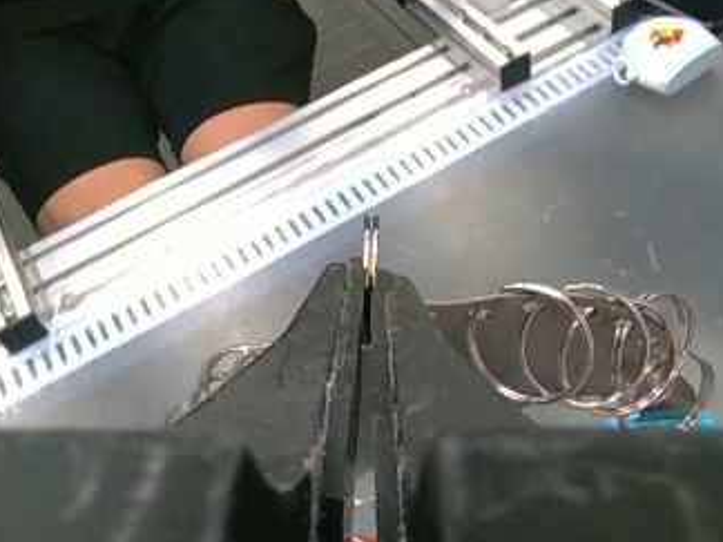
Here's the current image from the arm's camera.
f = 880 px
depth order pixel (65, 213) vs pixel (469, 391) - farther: pixel (65, 213)
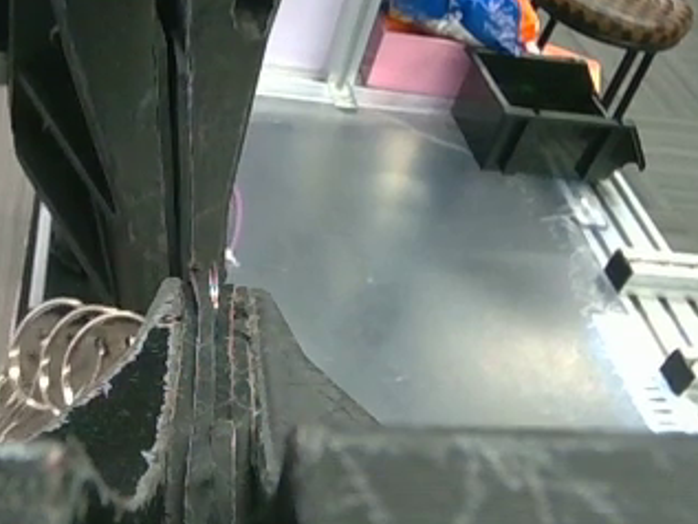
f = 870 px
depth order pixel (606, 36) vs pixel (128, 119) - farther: pixel (606, 36)
